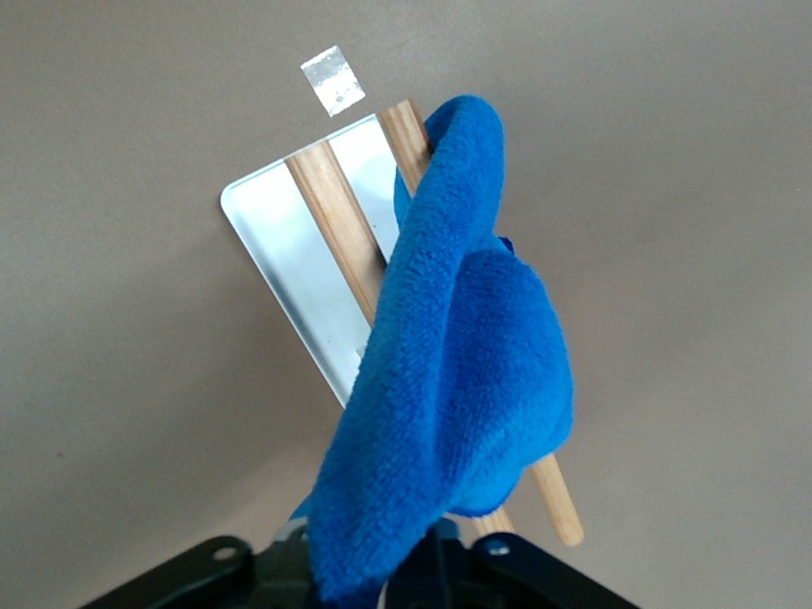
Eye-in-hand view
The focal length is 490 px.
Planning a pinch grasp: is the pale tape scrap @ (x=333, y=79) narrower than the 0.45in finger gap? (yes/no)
no

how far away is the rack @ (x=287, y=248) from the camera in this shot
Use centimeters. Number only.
27.7

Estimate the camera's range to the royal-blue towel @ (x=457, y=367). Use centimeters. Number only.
13.0

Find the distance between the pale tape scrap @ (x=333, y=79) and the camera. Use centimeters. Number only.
26.8

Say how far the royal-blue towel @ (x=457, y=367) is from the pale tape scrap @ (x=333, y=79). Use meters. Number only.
0.205

